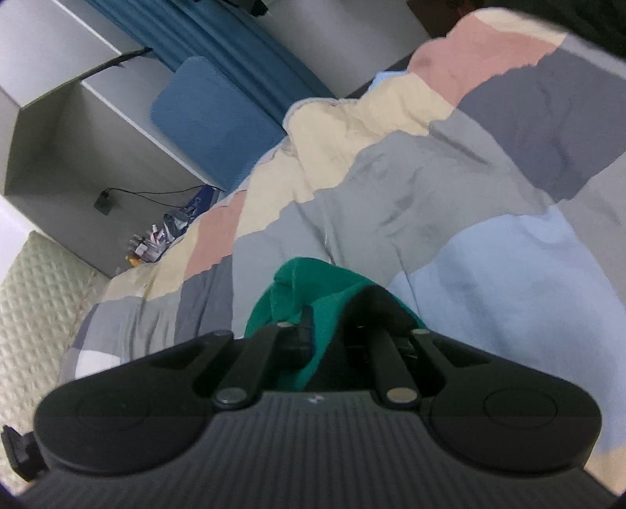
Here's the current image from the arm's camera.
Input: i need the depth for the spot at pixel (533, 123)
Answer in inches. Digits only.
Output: 6.9
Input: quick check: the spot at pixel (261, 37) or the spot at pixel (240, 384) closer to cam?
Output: spot at pixel (240, 384)
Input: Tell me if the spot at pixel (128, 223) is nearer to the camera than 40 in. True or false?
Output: False.
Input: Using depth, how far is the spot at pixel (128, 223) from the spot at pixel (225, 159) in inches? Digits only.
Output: 25.1
